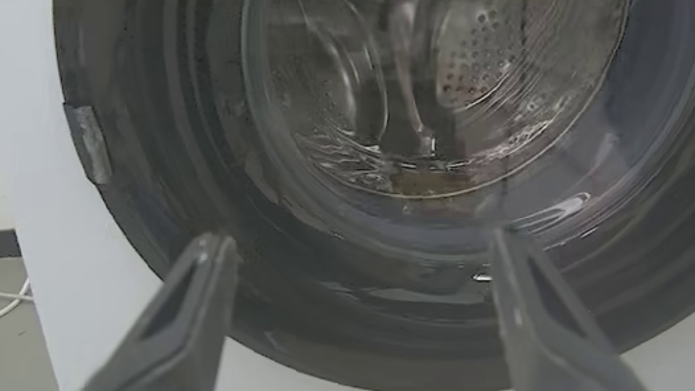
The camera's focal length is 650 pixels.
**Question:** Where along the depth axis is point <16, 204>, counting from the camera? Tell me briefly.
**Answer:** Roughly 43.1 centimetres from the viewpoint.

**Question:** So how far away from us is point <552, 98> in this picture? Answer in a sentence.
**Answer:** It's about 48.1 centimetres away.

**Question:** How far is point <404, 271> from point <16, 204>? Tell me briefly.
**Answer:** 26.7 centimetres

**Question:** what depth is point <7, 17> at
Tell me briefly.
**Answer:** Maybe 37.5 centimetres.

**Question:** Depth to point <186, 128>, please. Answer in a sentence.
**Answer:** It's 39.8 centimetres away.

